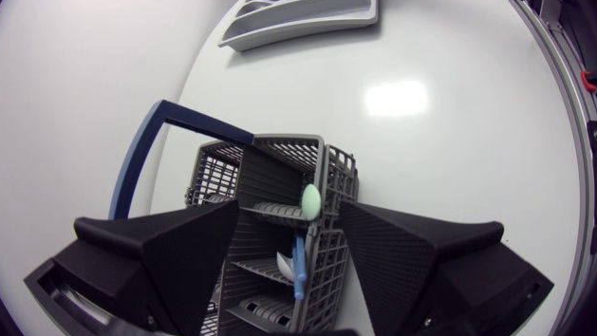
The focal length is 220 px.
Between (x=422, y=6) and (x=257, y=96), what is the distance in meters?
0.353

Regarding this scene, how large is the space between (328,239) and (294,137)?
0.081 metres

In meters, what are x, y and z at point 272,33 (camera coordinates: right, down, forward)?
(-0.047, -0.257, 0.354)

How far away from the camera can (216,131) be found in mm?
149

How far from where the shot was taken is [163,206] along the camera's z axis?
0.453 metres

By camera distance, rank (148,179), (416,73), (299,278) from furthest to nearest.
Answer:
(148,179) > (416,73) > (299,278)

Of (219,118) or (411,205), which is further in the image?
(219,118)

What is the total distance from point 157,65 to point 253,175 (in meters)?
0.582

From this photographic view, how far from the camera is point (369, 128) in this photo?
256 mm

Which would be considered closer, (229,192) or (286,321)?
(286,321)

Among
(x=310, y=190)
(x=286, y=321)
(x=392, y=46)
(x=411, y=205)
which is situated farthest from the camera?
(x=392, y=46)

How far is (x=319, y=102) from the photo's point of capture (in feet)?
0.994

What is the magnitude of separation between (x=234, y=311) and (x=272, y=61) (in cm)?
40.8

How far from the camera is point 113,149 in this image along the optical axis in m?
0.406

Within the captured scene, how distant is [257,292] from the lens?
0.194 metres

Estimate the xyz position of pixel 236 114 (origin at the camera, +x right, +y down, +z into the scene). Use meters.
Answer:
(-0.118, -0.102, 0.391)

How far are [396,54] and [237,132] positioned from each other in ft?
0.824

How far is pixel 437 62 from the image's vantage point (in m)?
0.223

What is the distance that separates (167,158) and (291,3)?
487 mm

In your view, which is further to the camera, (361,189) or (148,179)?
(148,179)

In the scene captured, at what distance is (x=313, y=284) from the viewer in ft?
0.464

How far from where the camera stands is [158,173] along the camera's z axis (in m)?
0.512

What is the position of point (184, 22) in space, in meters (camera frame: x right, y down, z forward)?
(-0.399, -0.506, 0.549)
